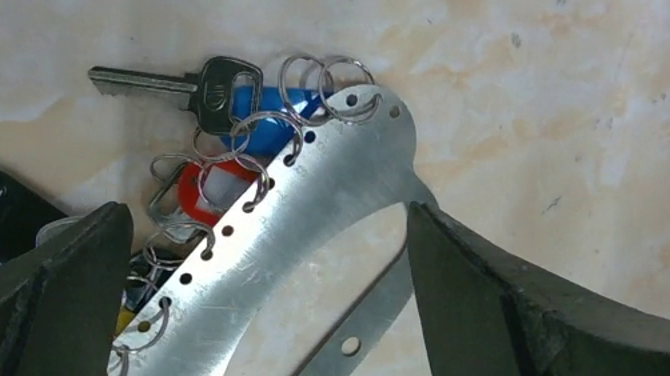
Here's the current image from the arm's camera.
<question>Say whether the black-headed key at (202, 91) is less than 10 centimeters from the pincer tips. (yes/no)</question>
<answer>yes</answer>
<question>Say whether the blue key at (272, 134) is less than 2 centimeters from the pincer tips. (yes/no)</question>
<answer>no</answer>
